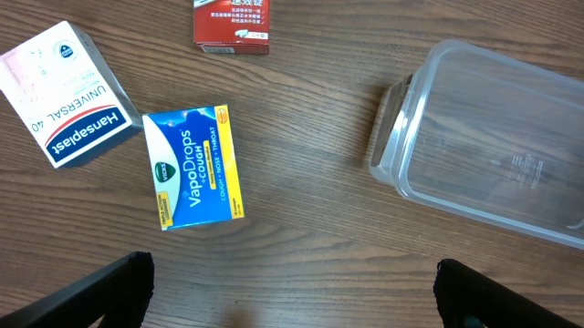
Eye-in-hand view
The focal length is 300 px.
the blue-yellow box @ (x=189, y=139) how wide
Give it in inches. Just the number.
3

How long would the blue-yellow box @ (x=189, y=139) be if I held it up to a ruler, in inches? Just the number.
4

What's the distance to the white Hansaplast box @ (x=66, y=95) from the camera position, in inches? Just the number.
10

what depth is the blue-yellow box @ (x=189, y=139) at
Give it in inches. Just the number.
11

